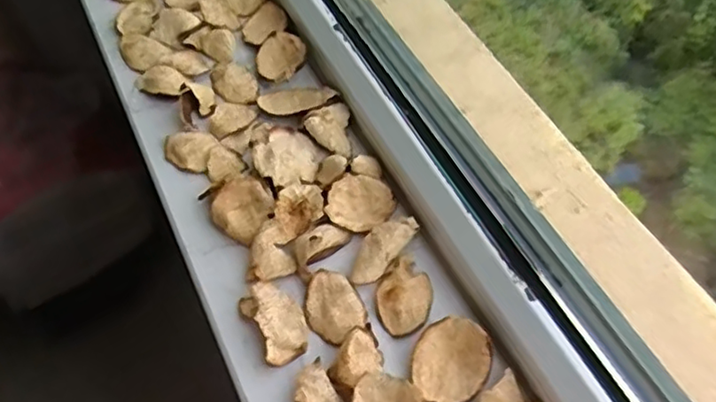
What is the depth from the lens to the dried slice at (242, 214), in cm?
44.2
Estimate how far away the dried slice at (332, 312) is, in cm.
40.4
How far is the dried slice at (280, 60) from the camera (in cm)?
52.8
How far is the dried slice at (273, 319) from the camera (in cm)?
39.8
